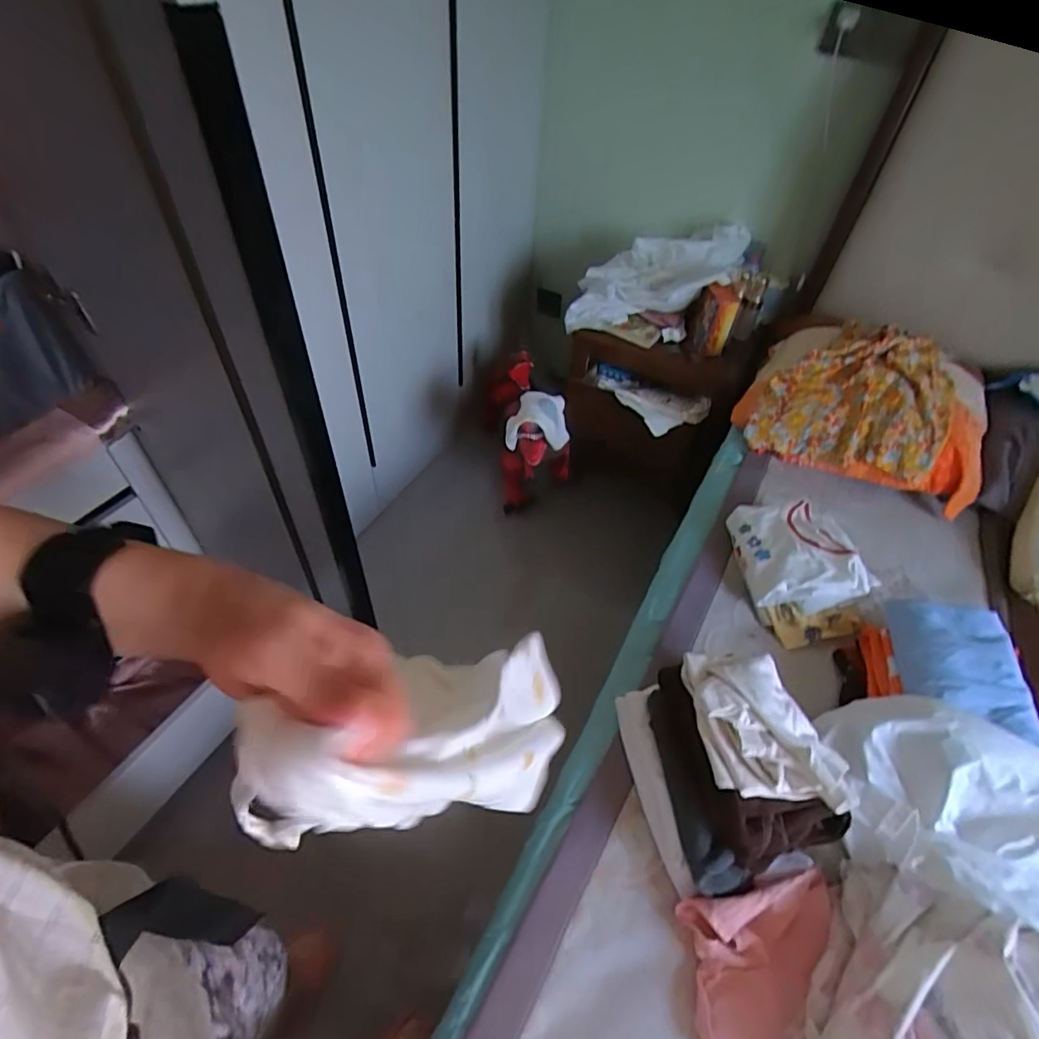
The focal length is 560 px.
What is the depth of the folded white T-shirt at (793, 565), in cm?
94.9
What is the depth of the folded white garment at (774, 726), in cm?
67.0
